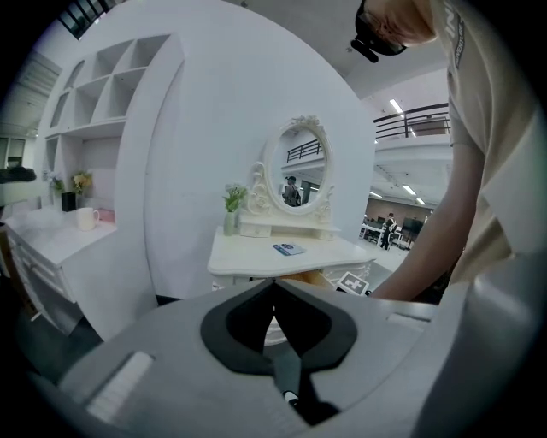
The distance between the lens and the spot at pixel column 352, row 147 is 1.046 m.
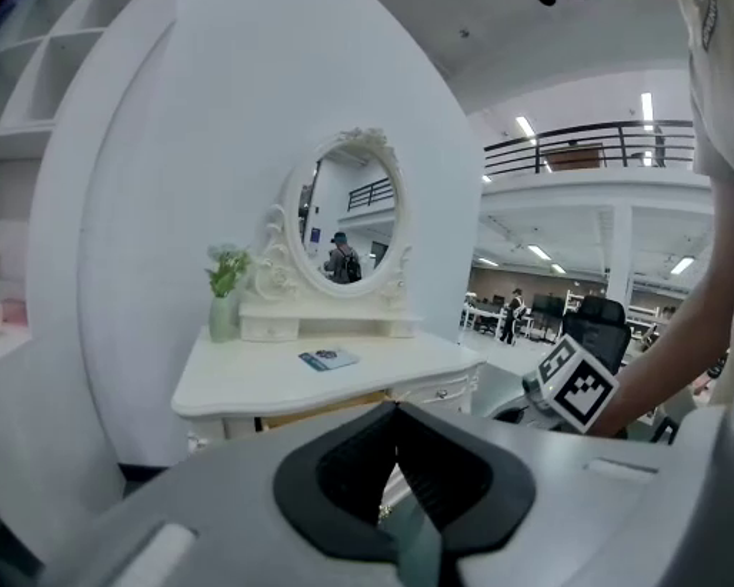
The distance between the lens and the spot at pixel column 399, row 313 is 1.046 m.
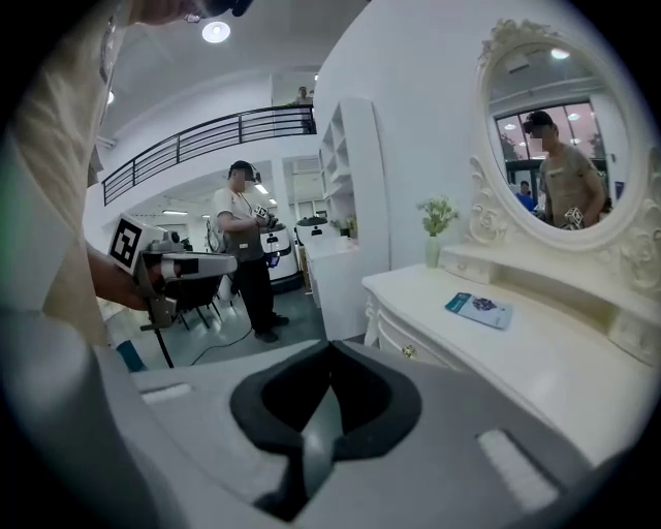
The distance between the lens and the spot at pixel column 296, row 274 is 2.552 m.
